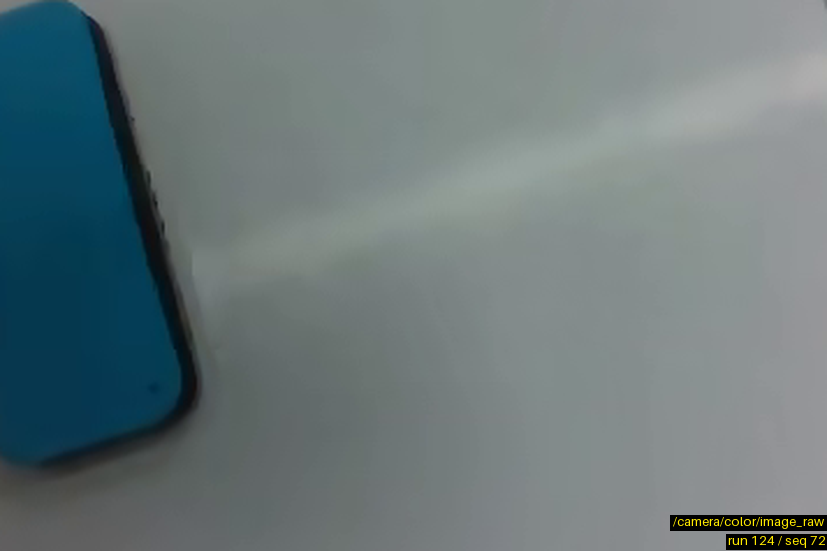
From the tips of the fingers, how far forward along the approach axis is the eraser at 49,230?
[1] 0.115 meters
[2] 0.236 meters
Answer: 2
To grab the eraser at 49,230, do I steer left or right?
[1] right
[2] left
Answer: 2
